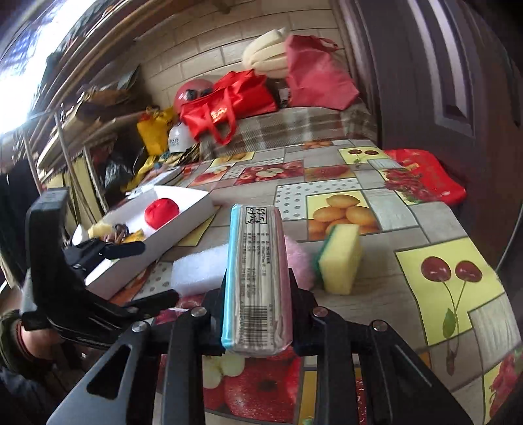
Q1. Is the x-value of the blue tissue pack larger than that of the yellow-green sponge in the image?
A1. No

Q2. First claim: the yellow-green sponge is closer to the camera than the blue tissue pack. Second claim: the blue tissue pack is closer to the camera than the yellow-green sponge. Which should be rejected, the second claim or the first claim?
A2. The first claim

Q3. If a tool must reach the yellow-green sponge from the side facing the blue tissue pack, is that right or left, from the camera's view?
A3. Left

Q4. If a robot cleared objects in order of distance from the camera, nearest first, would the blue tissue pack be cleared before the yellow-green sponge?
A4. Yes

